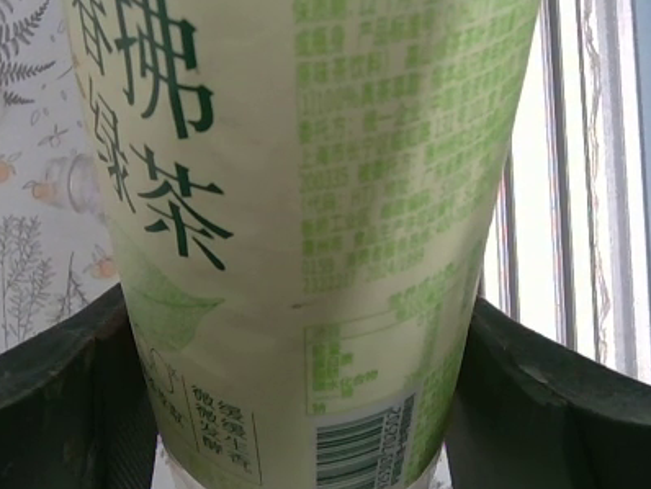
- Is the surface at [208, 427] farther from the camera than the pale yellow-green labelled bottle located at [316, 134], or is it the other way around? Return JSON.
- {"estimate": "surface at [208, 427]"}
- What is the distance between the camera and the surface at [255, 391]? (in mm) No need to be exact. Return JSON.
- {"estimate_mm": 81}
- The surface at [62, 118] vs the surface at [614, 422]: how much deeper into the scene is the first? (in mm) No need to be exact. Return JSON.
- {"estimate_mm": 325}
